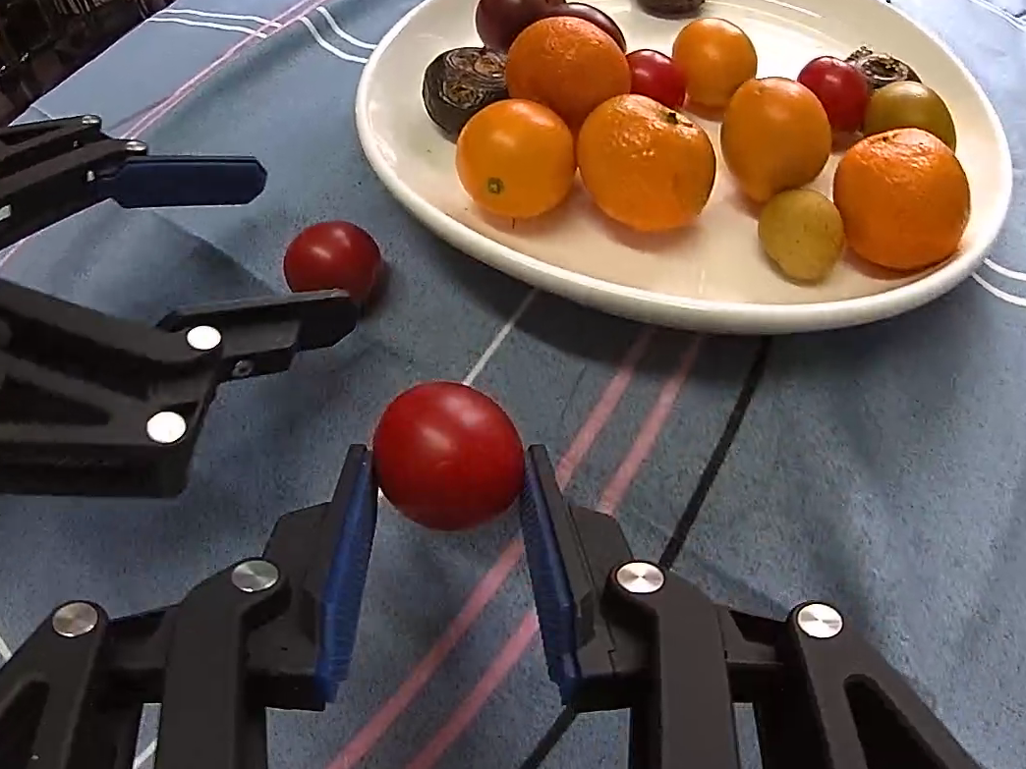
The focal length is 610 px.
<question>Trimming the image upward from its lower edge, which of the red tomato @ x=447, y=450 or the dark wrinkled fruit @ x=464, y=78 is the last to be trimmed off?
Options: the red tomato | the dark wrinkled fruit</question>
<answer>the dark wrinkled fruit</answer>
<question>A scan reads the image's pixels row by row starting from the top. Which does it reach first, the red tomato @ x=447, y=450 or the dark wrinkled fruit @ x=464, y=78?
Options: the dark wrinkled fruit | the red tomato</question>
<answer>the dark wrinkled fruit</answer>
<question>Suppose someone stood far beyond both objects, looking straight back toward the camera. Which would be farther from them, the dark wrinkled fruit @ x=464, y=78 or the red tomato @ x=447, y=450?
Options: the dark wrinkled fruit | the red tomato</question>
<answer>the red tomato</answer>
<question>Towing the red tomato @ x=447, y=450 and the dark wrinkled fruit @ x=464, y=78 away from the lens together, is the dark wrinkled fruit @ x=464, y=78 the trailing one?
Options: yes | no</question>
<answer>no</answer>
